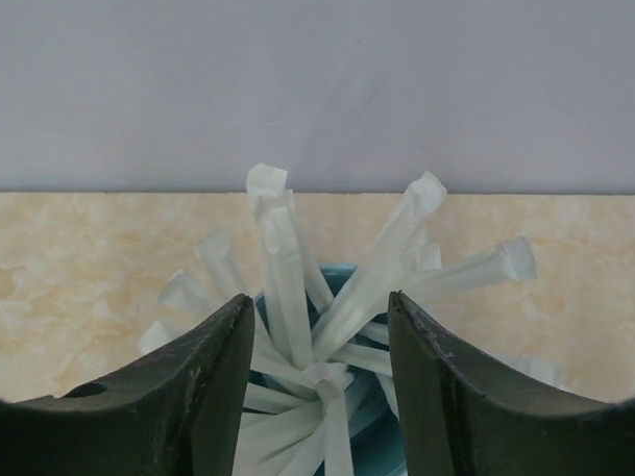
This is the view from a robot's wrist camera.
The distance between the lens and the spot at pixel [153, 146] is 346 mm.
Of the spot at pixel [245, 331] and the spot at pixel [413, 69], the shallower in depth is the spot at pixel [245, 331].
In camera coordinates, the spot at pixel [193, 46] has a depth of 249 mm.
